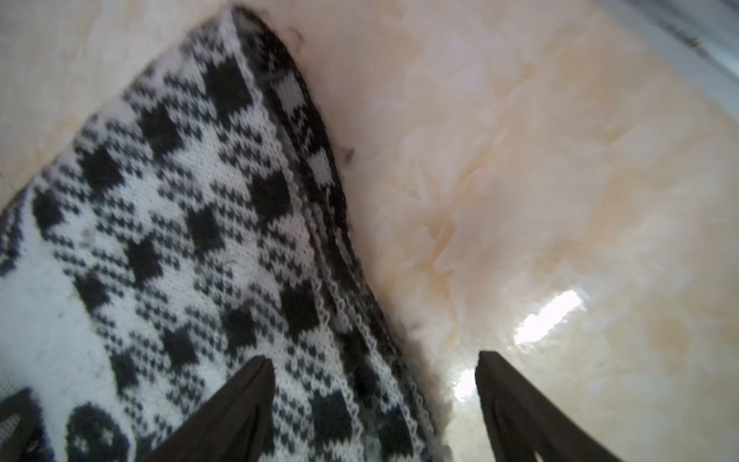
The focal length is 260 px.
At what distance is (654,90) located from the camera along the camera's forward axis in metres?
0.11

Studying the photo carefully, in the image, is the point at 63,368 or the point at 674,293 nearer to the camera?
the point at 674,293

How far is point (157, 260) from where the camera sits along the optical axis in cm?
12.5

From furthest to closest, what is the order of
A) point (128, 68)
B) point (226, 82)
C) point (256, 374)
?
point (128, 68)
point (226, 82)
point (256, 374)

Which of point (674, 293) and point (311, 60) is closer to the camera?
point (674, 293)

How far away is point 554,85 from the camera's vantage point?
11.8 cm

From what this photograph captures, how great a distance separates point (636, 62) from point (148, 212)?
0.23 metres

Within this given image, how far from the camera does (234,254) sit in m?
0.12

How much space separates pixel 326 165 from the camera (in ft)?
0.44

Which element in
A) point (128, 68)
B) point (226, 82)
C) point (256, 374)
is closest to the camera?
point (256, 374)

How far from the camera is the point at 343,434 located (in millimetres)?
124

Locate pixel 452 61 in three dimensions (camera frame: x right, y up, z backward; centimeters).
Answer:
(4.1, 7.7, -12.8)

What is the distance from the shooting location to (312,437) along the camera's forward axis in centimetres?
12.7

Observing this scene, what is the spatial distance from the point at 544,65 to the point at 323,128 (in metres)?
0.11

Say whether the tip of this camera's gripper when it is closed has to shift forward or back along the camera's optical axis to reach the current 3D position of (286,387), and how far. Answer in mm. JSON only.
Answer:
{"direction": "forward", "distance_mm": 30}

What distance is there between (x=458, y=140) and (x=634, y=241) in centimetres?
8.7

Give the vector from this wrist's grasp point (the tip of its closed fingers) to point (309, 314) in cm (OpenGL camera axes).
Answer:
(-2.8, 1.4, -2.5)

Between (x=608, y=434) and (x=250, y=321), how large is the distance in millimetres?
175

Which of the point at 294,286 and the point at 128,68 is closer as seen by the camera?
the point at 294,286

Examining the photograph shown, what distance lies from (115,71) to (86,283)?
15.0 cm

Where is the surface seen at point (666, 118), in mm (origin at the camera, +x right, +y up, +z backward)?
(125, 43, -109)

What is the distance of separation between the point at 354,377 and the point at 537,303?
0.309 ft

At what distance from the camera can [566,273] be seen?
12.2cm

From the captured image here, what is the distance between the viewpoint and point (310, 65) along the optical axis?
0.15m

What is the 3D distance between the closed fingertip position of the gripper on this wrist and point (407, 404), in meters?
0.05

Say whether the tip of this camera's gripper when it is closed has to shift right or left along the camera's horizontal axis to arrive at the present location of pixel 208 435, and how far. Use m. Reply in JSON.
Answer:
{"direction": "left", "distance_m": 0.038}

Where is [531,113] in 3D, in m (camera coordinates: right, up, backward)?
(0.076, 0.050, -0.121)
